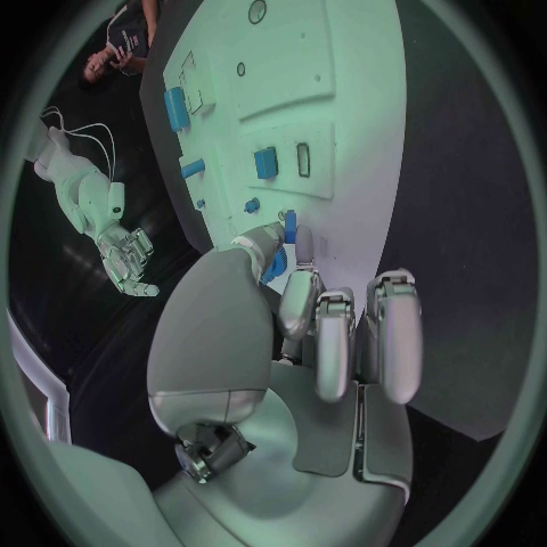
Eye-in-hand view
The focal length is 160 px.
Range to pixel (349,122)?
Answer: ~8.8 cm
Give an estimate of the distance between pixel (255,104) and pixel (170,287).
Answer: ~105.1 cm
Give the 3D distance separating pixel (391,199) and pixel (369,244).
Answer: ~4.1 cm
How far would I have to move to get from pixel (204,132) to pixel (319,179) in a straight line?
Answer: ~20.3 cm
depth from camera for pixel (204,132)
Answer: ~19.4 cm
